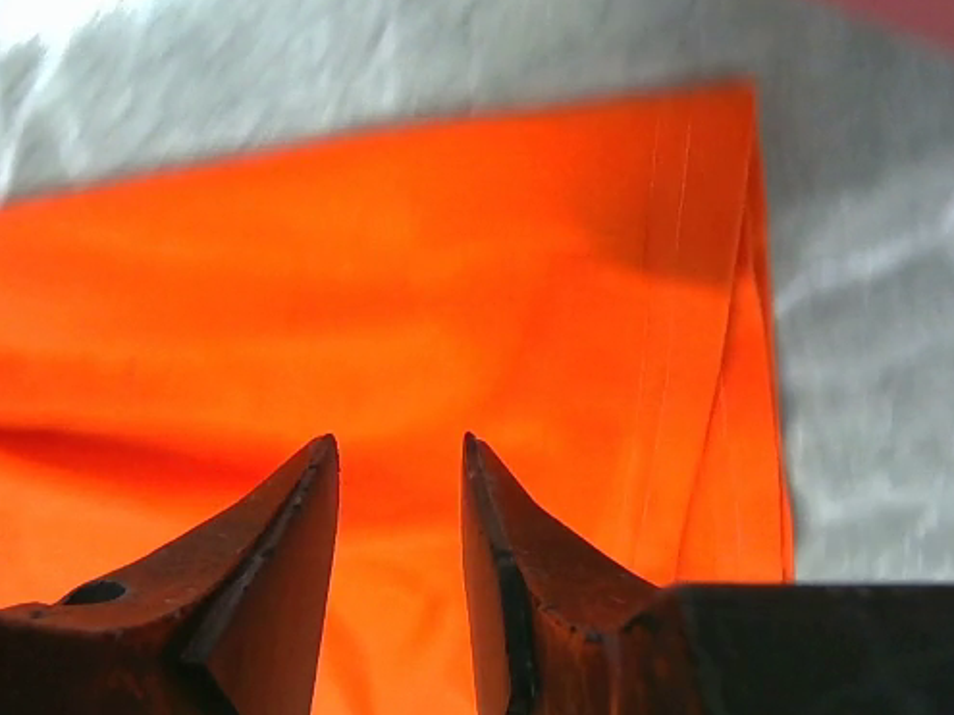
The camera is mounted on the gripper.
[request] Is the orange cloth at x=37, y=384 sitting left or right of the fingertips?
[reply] left
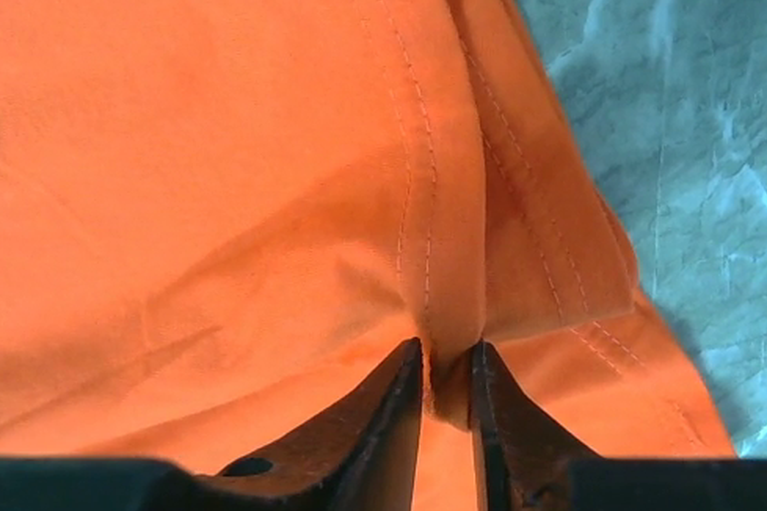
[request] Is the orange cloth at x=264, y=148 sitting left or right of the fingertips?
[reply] left
